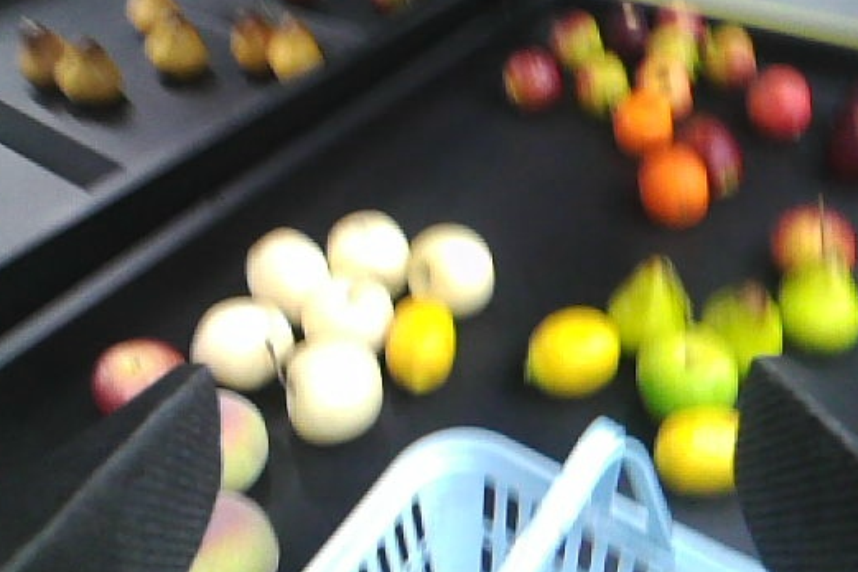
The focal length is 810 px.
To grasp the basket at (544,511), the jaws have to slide right.
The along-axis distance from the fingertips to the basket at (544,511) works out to 7.0 in.
